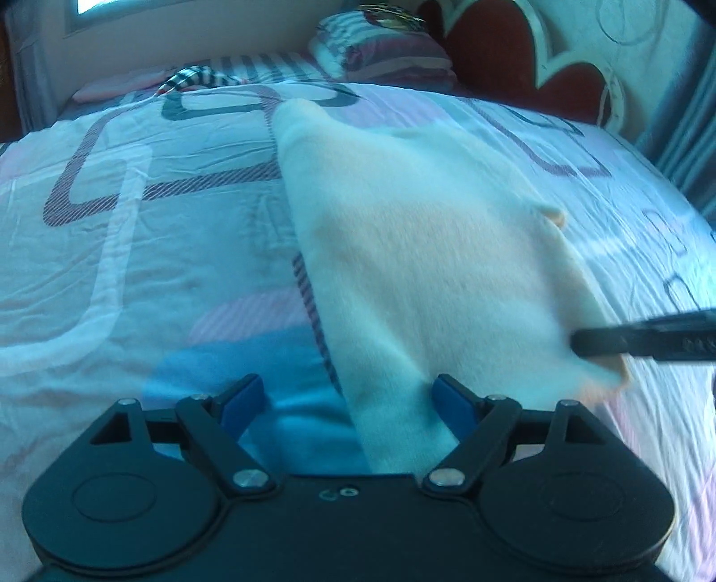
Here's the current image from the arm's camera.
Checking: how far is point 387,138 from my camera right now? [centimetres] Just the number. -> 24.8
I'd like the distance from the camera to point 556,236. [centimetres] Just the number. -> 20.2
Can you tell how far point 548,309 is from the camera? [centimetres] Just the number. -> 18.5
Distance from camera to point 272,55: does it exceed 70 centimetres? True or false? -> true
